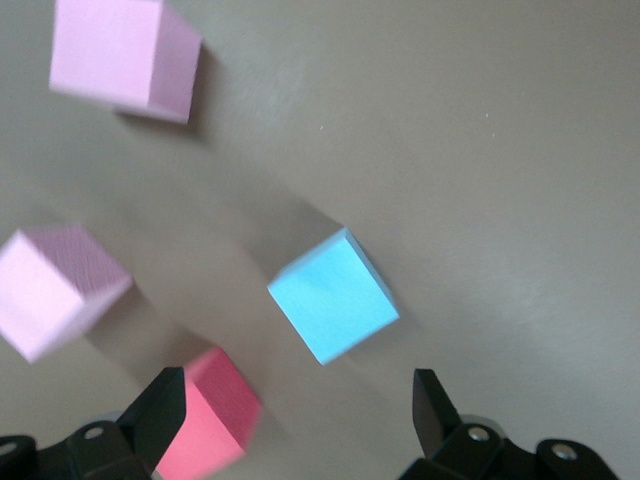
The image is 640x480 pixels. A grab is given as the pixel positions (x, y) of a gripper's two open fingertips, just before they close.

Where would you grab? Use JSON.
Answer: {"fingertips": [[286, 320], [384, 257]]}

